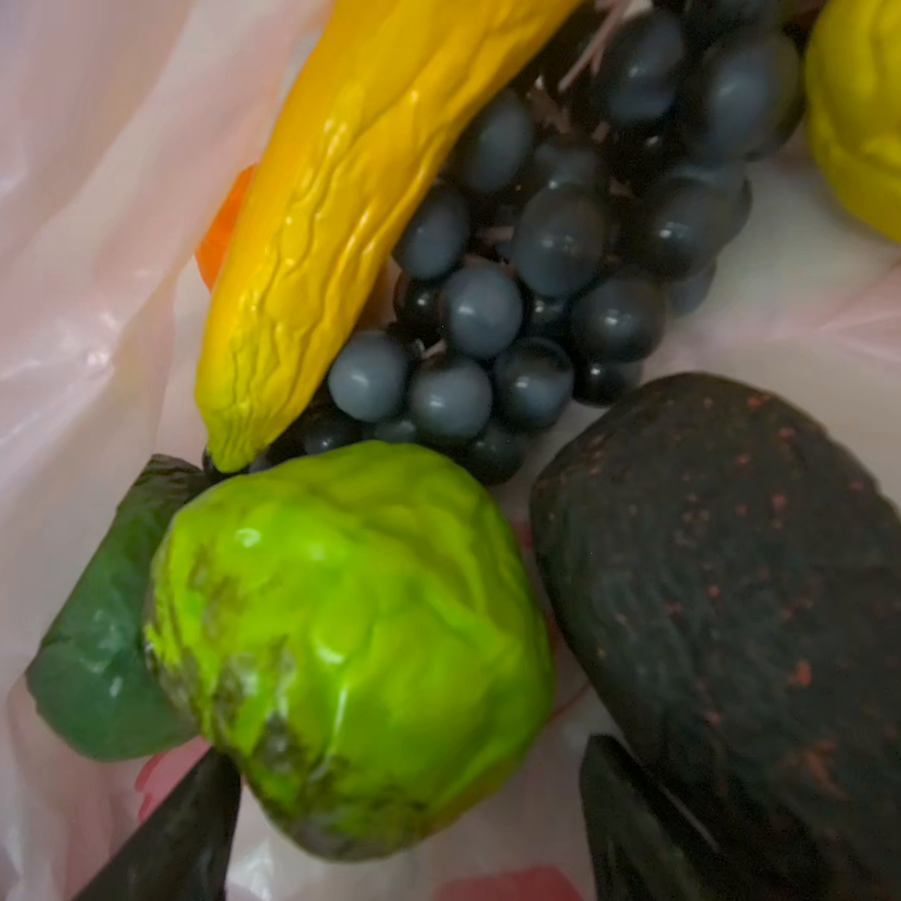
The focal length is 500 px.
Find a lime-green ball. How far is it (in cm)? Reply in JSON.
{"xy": [349, 652], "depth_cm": 7.3}
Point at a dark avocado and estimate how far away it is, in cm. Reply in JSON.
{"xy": [760, 636], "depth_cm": 6.7}
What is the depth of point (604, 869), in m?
0.084
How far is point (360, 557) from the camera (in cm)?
7.8
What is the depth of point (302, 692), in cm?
7.3
